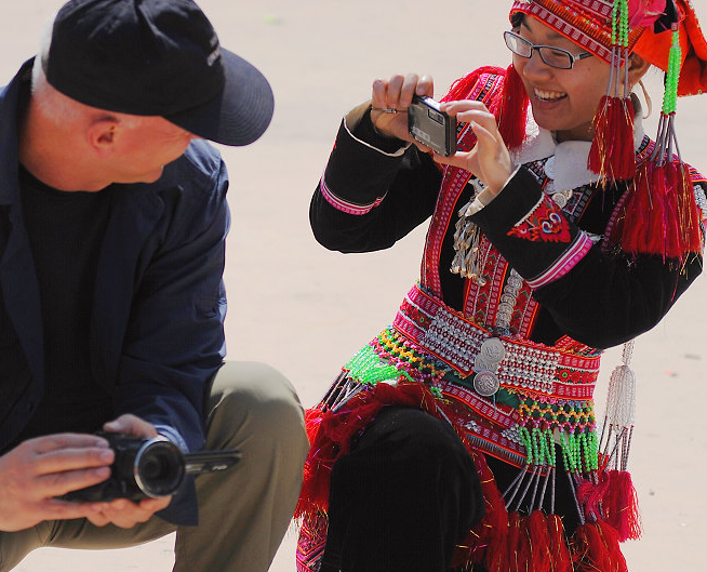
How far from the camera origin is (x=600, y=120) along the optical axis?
257cm

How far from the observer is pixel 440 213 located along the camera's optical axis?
2.75m

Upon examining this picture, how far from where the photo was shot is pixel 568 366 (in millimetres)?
2673

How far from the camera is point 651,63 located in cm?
270

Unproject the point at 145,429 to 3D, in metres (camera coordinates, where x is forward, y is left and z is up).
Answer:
(2.19, 0.33, -0.23)

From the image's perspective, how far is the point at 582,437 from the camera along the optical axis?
106 inches

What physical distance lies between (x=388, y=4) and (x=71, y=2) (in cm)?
635

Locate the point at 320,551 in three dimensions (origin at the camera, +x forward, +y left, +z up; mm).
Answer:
(2655, 63, -509)

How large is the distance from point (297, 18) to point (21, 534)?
5852 mm

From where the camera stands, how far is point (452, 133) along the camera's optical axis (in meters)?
2.46

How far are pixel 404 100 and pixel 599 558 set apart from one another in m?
0.93

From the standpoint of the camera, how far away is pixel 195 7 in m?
2.18

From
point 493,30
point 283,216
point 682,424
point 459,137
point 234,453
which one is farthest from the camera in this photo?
point 493,30

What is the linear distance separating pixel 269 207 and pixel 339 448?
2581 millimetres

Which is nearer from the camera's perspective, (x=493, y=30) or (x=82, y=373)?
(x=82, y=373)

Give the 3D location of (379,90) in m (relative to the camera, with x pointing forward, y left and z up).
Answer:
(2.57, -0.05, 0.37)

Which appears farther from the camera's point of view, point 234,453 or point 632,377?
point 632,377

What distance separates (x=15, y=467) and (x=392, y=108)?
38.9 inches

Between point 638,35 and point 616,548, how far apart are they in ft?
3.20

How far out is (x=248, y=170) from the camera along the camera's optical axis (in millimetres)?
5470

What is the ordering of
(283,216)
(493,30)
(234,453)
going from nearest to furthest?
(234,453), (283,216), (493,30)

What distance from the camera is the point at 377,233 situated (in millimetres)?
2780

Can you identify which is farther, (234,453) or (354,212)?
(354,212)
